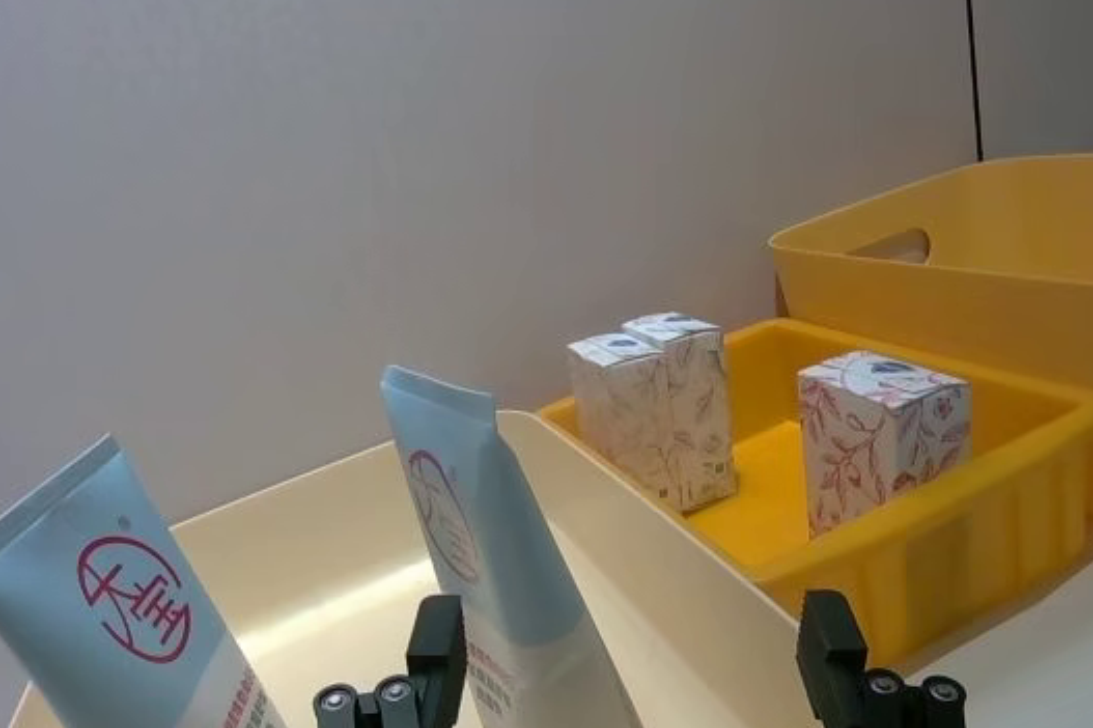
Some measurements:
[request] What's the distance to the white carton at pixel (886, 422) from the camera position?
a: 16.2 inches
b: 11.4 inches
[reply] b
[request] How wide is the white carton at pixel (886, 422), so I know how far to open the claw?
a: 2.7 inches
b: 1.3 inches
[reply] a
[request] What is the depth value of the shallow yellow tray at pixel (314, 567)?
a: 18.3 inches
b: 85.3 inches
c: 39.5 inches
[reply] a
